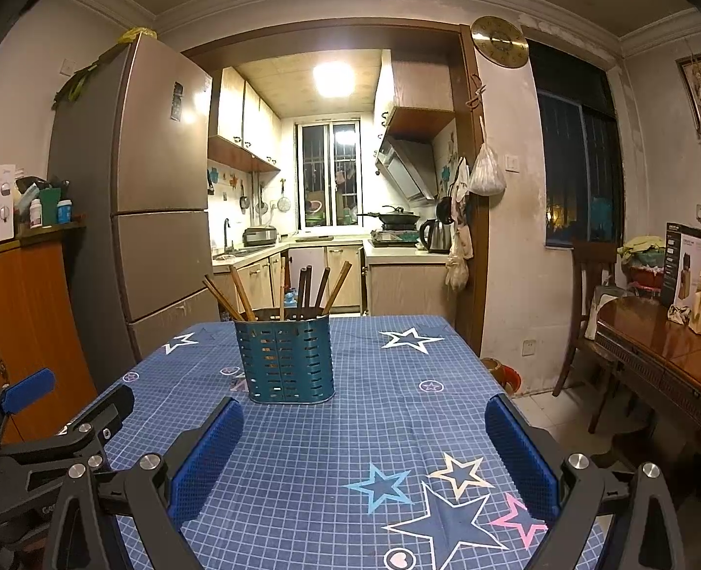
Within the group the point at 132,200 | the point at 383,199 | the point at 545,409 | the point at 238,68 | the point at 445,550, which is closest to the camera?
the point at 445,550

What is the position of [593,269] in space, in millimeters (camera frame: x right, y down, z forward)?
(1417, -127, 1343)

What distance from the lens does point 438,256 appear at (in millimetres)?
1676

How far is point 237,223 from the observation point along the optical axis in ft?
10.02

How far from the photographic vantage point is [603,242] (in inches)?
52.46

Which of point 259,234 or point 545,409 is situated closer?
point 545,409

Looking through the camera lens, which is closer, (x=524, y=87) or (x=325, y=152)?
(x=524, y=87)

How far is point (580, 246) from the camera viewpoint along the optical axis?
1338 millimetres

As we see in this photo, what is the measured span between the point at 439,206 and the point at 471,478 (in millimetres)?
1417

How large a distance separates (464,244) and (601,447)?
4.280 ft

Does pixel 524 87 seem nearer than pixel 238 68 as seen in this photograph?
Yes

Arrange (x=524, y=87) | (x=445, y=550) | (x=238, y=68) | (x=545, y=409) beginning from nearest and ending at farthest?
(x=445, y=550) < (x=524, y=87) < (x=545, y=409) < (x=238, y=68)

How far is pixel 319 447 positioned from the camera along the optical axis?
0.35 m

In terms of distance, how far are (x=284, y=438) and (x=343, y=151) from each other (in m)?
3.63

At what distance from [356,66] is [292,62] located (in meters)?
0.53

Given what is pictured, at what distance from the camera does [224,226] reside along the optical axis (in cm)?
249.9

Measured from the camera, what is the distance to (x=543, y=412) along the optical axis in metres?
1.33

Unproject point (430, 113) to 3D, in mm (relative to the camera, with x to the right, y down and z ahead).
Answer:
(465, -1044, 1568)

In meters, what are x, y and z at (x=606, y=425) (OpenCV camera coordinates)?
(1.405, 0.736, 1.069)

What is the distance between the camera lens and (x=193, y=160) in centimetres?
110.5

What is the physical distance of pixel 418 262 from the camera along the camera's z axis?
5.469 feet

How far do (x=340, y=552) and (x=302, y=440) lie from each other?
180 millimetres

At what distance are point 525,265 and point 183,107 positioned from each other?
1771mm
